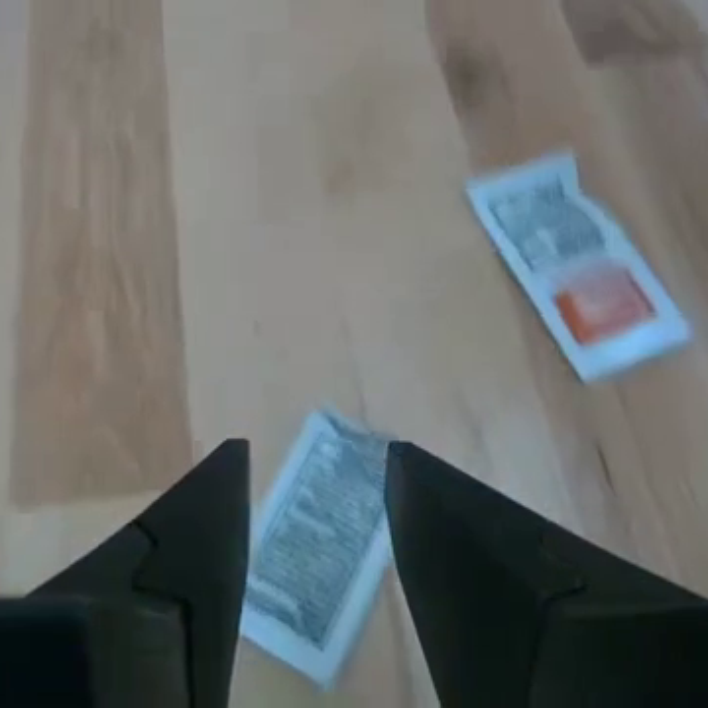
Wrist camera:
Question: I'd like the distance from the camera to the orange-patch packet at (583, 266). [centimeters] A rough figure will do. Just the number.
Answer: 17

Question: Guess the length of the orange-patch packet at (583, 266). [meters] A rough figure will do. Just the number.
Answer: 0.06

